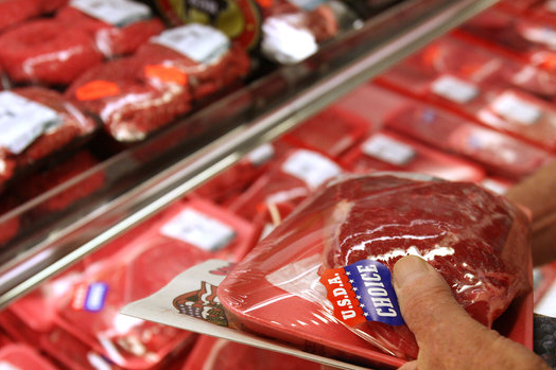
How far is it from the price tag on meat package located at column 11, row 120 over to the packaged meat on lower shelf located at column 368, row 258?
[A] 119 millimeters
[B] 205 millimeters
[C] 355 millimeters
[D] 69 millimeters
C
